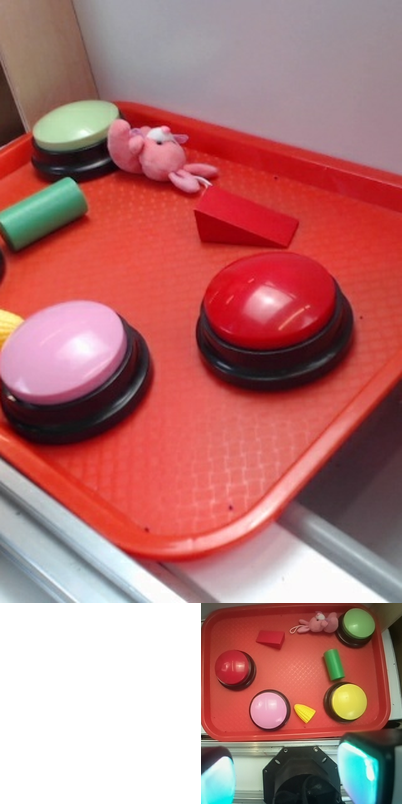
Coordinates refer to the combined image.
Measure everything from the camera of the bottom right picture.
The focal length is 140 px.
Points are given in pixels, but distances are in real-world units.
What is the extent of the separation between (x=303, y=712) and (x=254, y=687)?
0.119 meters

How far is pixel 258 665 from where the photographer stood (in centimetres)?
29.7

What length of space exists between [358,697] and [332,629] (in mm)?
155

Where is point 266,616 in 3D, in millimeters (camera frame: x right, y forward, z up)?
(-81, 309, 203)

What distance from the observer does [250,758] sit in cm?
27.9

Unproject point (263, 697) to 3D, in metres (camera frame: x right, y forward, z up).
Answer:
(-0.071, 0.260, 0.011)

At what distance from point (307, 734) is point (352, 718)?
0.093 m

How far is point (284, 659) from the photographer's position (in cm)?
30.4

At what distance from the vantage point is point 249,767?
0.908 ft

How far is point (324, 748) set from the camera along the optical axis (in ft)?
0.966

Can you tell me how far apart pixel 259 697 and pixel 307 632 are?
18.5cm

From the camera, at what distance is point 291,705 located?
0.972 feet

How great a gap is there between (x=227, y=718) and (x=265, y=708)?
0.096m

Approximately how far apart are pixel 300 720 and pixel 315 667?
0.120 m

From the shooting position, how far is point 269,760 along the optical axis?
0.927 feet

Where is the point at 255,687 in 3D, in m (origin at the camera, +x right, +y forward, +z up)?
(-0.100, 0.293, 0.035)

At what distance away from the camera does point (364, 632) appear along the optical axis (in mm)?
294

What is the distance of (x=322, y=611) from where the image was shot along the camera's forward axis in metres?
0.319
